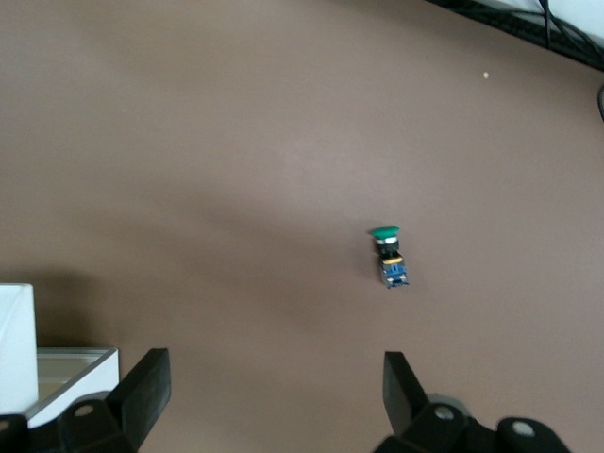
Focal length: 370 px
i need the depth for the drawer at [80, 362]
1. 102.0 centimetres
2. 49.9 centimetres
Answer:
2. 49.9 centimetres
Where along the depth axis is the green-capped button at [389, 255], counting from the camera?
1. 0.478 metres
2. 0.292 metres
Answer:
1. 0.478 metres
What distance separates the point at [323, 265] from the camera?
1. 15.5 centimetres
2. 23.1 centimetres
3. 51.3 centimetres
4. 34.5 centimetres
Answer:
3. 51.3 centimetres
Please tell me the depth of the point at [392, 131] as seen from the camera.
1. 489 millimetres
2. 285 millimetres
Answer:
1. 489 millimetres
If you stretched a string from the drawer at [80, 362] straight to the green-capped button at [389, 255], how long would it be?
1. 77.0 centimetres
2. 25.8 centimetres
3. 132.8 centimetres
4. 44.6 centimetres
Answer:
4. 44.6 centimetres
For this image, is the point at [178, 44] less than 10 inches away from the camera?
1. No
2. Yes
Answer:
1. No
